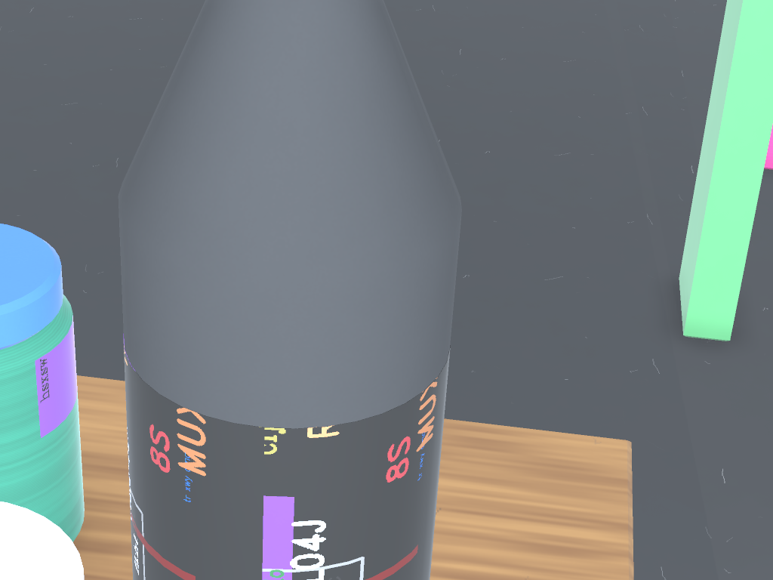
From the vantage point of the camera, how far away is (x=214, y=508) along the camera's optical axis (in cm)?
34.1

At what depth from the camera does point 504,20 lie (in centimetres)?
271.4

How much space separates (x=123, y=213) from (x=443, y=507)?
0.25m

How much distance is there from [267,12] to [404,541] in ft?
0.43

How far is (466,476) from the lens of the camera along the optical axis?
22.16 inches

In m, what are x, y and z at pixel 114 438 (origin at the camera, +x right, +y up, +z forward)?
(-0.101, -0.055, 0.571)

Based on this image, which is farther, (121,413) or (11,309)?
(121,413)

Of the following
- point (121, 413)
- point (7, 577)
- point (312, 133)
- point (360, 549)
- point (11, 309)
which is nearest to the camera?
point (7, 577)

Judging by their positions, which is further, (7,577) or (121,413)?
(121,413)

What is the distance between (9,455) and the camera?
0.47 meters

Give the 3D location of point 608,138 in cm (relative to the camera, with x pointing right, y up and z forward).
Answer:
(33.3, 22.7, 230.4)

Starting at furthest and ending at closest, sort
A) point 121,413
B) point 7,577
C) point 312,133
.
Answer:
point 121,413
point 312,133
point 7,577

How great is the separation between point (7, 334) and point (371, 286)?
0.18 metres

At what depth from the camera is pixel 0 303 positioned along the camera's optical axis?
17.74 inches

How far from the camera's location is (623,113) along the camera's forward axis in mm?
2387

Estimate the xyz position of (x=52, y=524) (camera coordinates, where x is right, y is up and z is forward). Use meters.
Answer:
(-0.037, -0.026, 0.171)

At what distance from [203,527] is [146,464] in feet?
0.07

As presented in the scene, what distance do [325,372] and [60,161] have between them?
1.88 m

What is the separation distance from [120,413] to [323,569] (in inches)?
9.95

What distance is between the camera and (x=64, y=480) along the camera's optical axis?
0.49 m

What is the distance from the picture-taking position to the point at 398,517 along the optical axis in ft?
1.16

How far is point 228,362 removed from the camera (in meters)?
0.32

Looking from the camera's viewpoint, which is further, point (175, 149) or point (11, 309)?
point (11, 309)
